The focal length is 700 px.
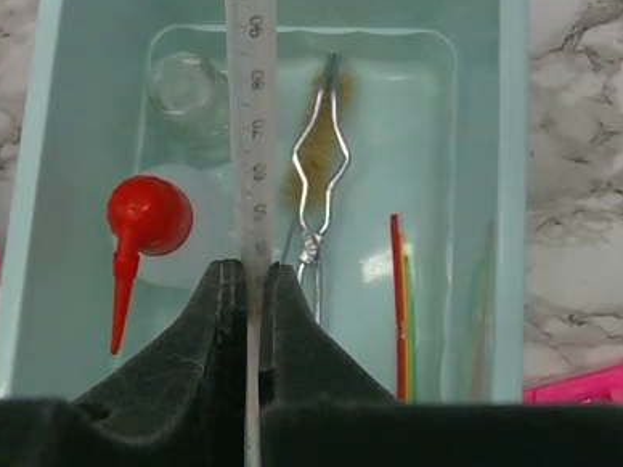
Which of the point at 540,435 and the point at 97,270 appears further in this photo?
the point at 97,270

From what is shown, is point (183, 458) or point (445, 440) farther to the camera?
point (183, 458)

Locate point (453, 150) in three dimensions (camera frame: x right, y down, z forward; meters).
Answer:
(0.079, -0.047, 0.390)

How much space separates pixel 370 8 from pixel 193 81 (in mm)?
104

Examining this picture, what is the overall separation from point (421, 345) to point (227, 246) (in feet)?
0.449

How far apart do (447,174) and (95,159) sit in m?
0.193

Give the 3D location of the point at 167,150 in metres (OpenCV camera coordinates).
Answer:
(-0.090, -0.052, 0.428)

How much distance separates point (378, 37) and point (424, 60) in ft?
0.112

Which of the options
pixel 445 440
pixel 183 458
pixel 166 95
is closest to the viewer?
pixel 445 440

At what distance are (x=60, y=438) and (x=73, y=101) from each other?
306mm

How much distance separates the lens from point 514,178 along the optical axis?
10.92 inches

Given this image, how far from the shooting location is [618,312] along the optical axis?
407 mm

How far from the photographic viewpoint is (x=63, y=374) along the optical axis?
1.067 ft

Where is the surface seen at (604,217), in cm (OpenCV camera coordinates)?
(17.1, -1.0, 41.3)

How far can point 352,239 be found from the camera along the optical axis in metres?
0.421

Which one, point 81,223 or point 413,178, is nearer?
point 81,223

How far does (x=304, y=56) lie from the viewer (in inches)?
16.79

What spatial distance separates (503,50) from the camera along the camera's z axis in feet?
0.929

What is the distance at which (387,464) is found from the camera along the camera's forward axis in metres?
0.033

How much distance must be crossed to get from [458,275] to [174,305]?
6.72 inches

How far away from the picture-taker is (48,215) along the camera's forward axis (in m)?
0.306

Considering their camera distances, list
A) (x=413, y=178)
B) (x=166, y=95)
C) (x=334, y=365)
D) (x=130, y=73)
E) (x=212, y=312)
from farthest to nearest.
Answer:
(x=413, y=178) → (x=130, y=73) → (x=166, y=95) → (x=212, y=312) → (x=334, y=365)

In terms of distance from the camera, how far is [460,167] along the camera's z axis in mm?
372
